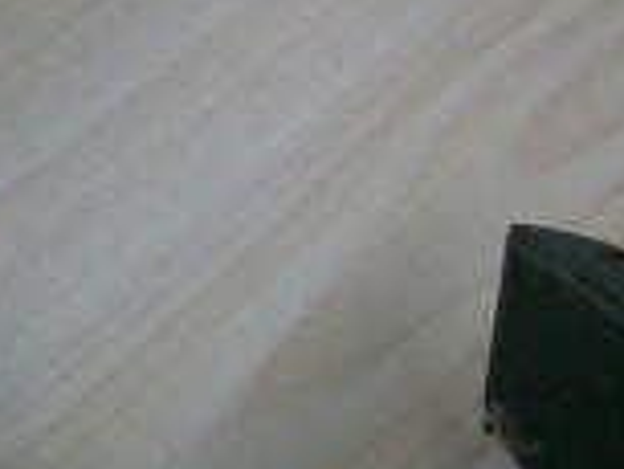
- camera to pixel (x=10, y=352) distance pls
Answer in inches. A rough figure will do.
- Around 4 in
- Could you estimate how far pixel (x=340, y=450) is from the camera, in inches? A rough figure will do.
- Around 5 in
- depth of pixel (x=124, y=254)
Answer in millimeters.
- Around 118 mm
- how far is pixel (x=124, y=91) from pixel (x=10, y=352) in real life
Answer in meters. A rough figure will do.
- Around 0.04 m
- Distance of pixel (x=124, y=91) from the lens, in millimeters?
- Around 126 mm
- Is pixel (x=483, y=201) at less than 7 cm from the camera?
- No
